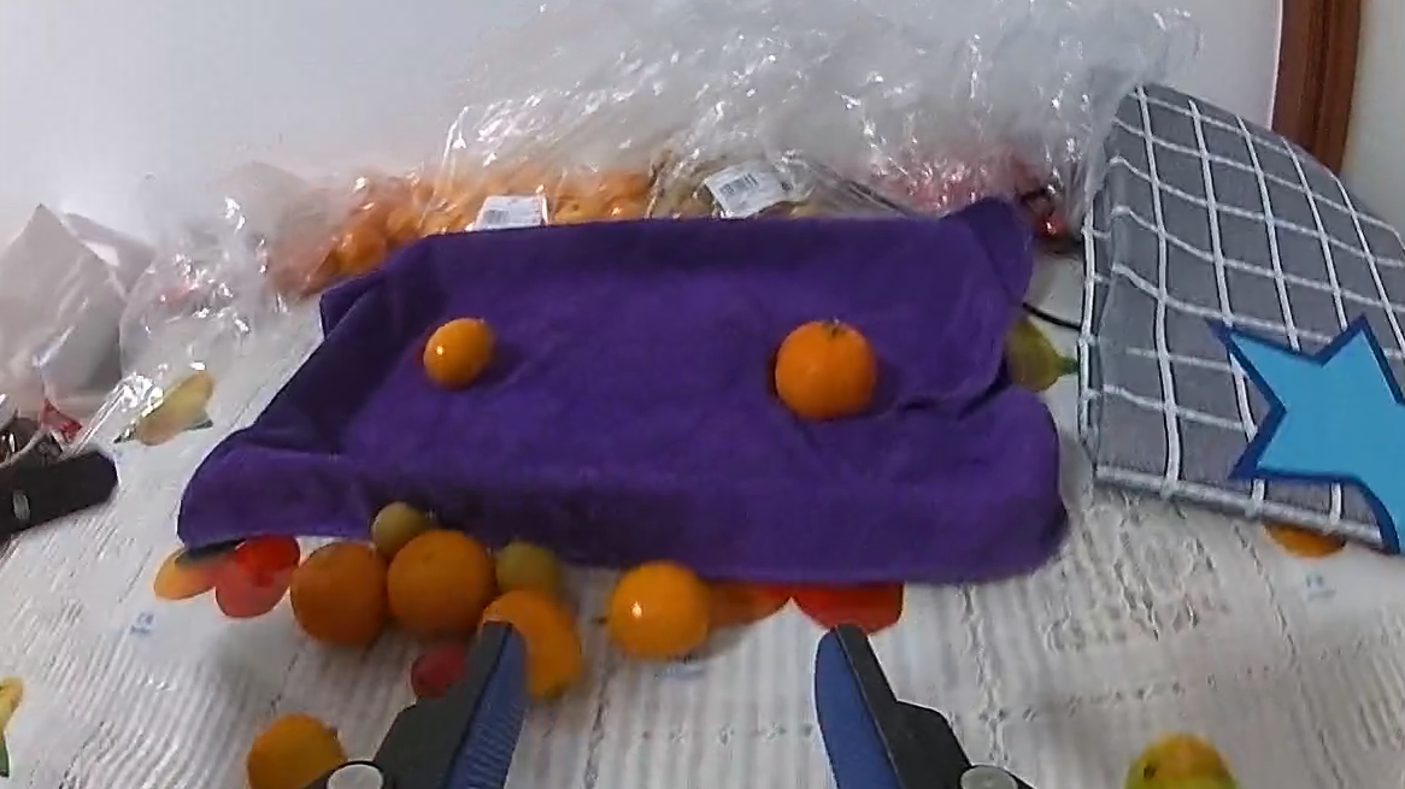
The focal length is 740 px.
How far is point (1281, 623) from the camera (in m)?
0.20
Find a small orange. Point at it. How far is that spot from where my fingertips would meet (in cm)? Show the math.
Where the fingertips would meet: at (678, 656), depth ~ 12.9 cm
Small orange: at (827, 364), depth ~ 28.8 cm
Forward = object depth - fingertip depth = 28.8 - 12.9 = 15.9 cm
Right of the fingertips ~ 6.0 cm
Down from the fingertips ~ -7.1 cm
Total distance = sqrt(forward**2 + right**2 + down**2) = sqrt(15.9**2 + 6.0**2 + (-7.1)**2) = 18.4 cm
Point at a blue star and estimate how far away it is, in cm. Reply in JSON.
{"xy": [1309, 418], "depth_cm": 23.7}
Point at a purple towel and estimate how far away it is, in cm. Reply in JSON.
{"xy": [627, 429], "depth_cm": 32.1}
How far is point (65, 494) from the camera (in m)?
0.15
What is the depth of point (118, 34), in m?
0.47
